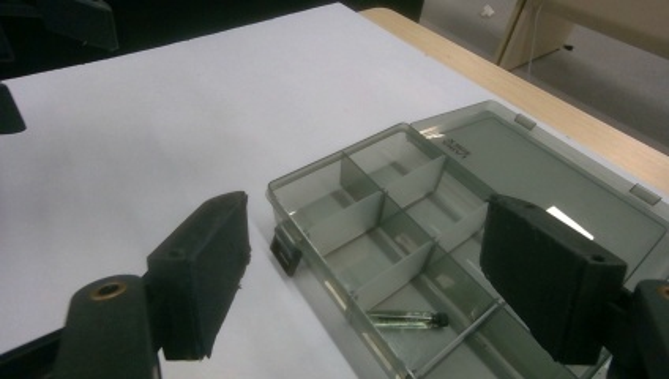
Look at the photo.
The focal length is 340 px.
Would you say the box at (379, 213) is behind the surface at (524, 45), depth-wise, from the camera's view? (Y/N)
N.
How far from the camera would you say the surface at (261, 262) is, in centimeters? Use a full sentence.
The surface at (261, 262) sits 24.0 centimeters from the camera.
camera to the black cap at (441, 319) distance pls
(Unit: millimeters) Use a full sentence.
From the viewpoint of this photo, the black cap at (441, 319) is 210 millimeters away.
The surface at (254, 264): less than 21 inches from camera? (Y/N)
Y.
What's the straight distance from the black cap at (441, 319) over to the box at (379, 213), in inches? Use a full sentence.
The black cap at (441, 319) and the box at (379, 213) are 3.2 inches apart.
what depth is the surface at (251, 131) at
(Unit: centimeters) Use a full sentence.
The surface at (251, 131) lies at roughly 33.2 centimeters from the camera.
